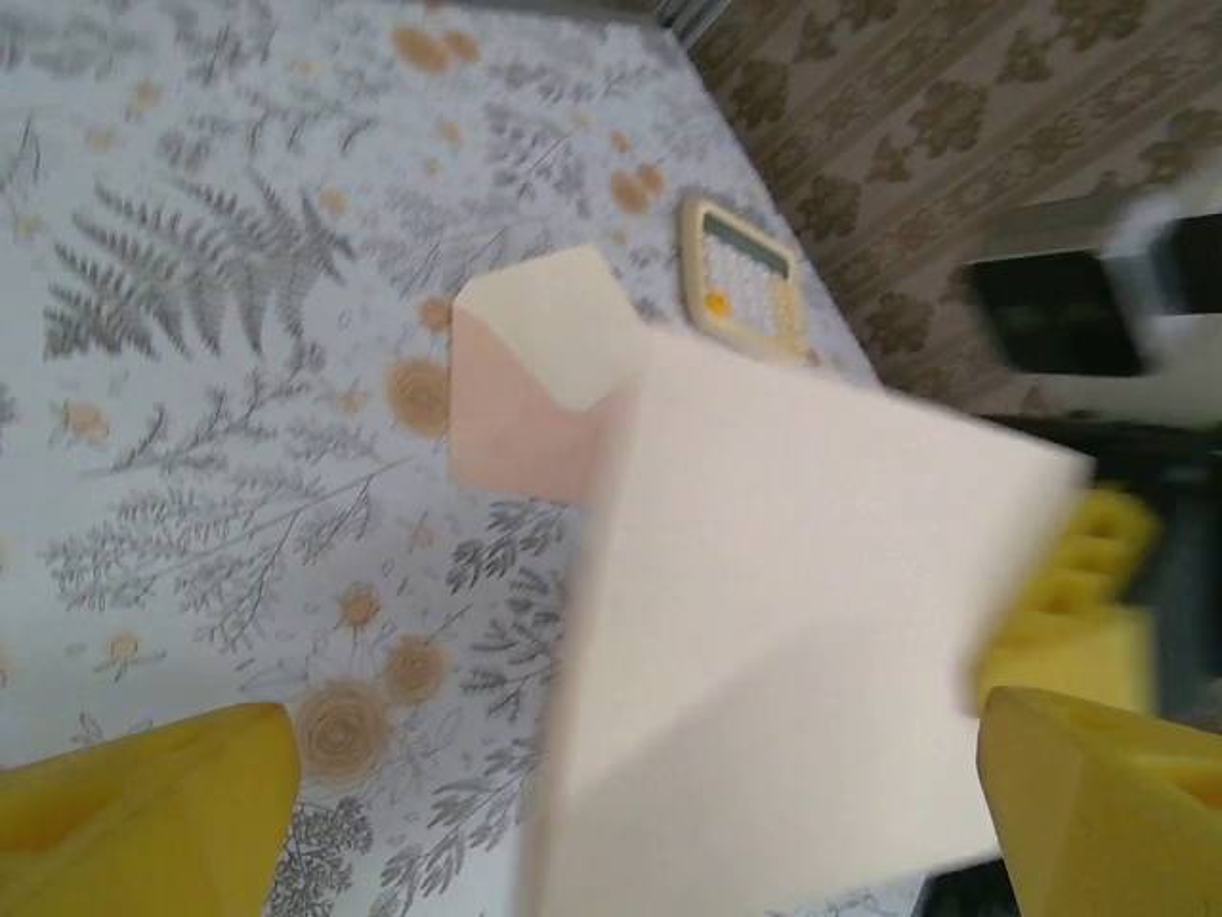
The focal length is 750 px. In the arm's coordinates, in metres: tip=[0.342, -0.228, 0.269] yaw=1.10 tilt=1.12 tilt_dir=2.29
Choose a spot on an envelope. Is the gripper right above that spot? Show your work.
Envelope: at (518, 411)
Where the gripper would land: (551, 752)
Offset right in the picture ≈ 0.109 m (measured in the arm's xy plane; from this camera angle, the point appears left of the landing spot)
Offset up in the picture ≈ 0.228 m
Picture right, in the arm's axes = (cos(yaw), sin(yaw)) = (cos(1.10), sin(1.10)) = (0.454, 0.891)
Picture up, in the arm's axes = (-sin(yaw), cos(yaw)) = (-0.891, 0.454)
Move = offset right × picture right + offset up × picture up = 0.109 × (0.454, 0.891) + 0.228 × (-0.891, 0.454) = (-0.154, 0.201) m
Target = tip + move = (0.342, -0.228) + (-0.154, 0.201) = (0.188, -0.027) m
Length of the move = √((-0.154)² + 0.201²) = 0.253 m
Lined up (within 0.02 m)? 0.253 ≥ 0.02, so no
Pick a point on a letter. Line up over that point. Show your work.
Letter: at (764, 631)
Where the gripper would land: (551, 752)
Offset right in the picture ≈ 0.035 m
Offset up in the picture ≈ 0.021 m
Picture right, in the arm's axes = (cos(yaw), sin(yaw)) = (cos(1.10), sin(1.10)) = (0.454, 0.891)
Picture up, in the arm's axes = (-sin(yaw), cos(yaw)) = (-0.891, 0.454)
Move = offset right × picture right + offset up × picture up = 0.035 × (0.454, 0.891) + 0.021 × (-0.891, 0.454) = (-0.003, 0.041) m
Target = tip + move = (0.342, -0.228) + (-0.003, 0.041) = (0.339, -0.187) m
Length of the move = √((-0.003)² + 0.041²) = 0.041 m
Lined up before moving (within 0.02 m)? 0.041 ≥ 0.02, so no
